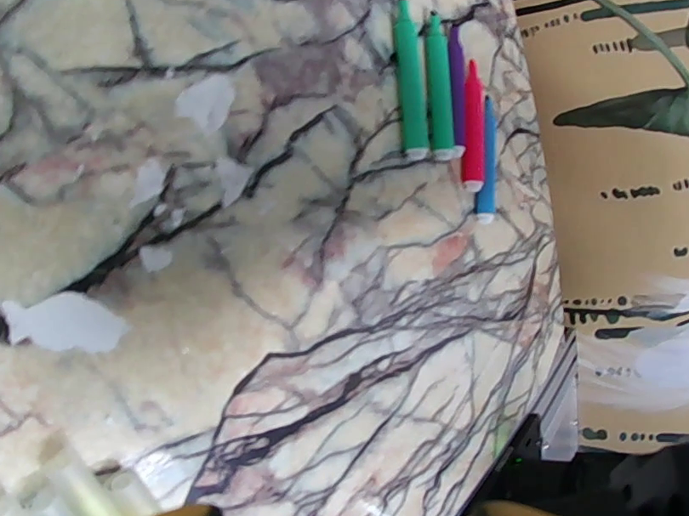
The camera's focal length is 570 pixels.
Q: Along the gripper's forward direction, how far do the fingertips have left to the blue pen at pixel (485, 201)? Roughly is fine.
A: 37 cm
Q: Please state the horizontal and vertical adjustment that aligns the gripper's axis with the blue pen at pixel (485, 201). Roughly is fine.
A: Right: 13 cm, then down: 9 cm
